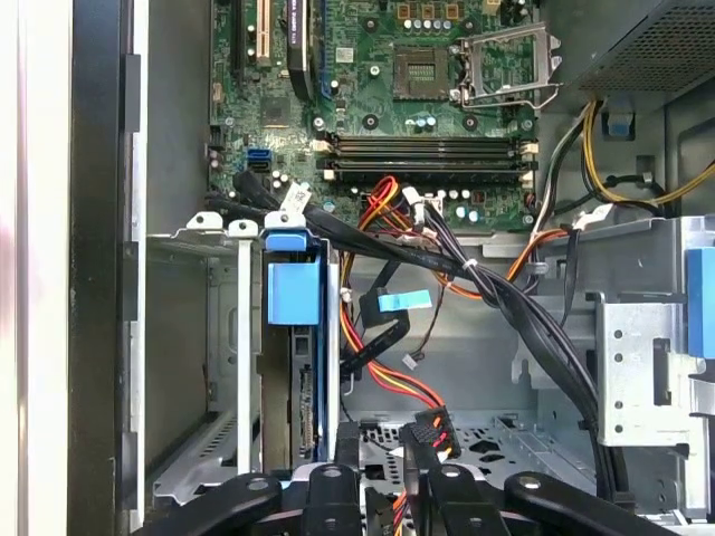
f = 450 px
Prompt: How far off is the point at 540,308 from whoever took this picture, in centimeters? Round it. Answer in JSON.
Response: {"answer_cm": 26}

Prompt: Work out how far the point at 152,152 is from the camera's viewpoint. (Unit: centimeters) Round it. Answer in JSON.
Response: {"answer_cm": 24}

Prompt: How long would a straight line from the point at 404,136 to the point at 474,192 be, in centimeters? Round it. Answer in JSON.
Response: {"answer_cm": 7}

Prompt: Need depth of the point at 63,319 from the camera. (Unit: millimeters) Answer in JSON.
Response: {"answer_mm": 344}

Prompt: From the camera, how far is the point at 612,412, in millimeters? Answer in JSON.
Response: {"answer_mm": 186}

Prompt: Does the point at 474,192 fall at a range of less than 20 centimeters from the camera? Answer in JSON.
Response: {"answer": false}

